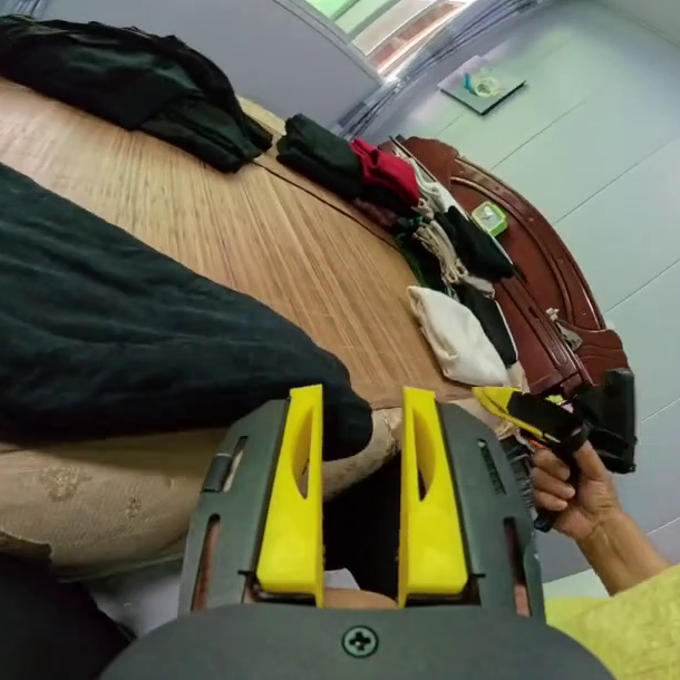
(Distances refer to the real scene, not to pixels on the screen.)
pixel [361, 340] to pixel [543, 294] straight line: 61.6 in
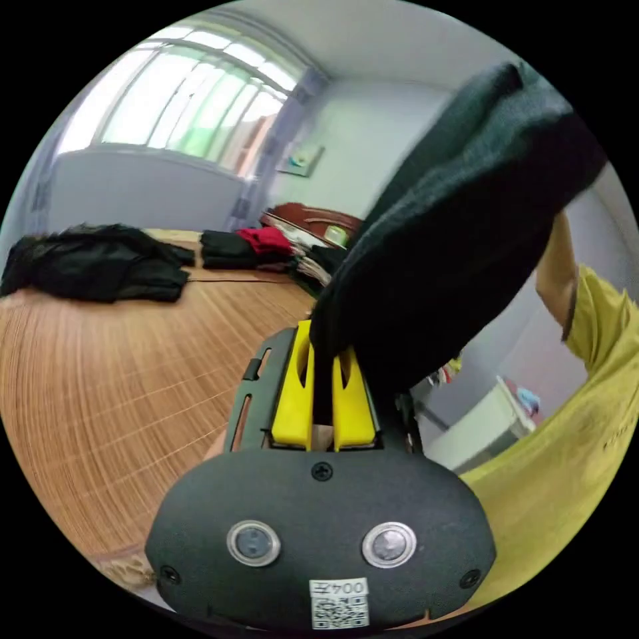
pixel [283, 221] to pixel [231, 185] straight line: 41.5 in
